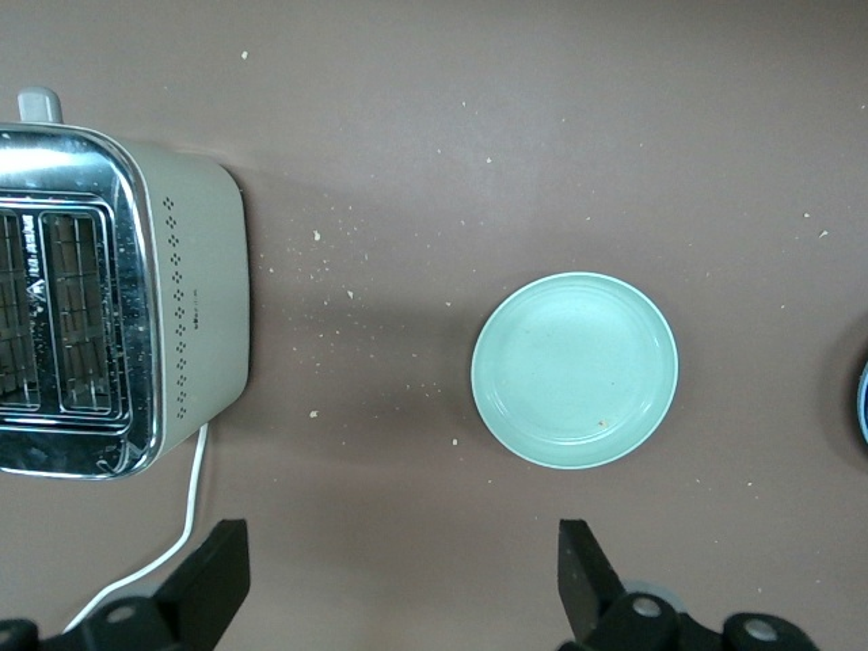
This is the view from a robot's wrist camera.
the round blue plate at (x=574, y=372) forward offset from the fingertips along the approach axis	366mm.
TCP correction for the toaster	199mm left and 77mm up.
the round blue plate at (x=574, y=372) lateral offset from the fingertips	147mm right.
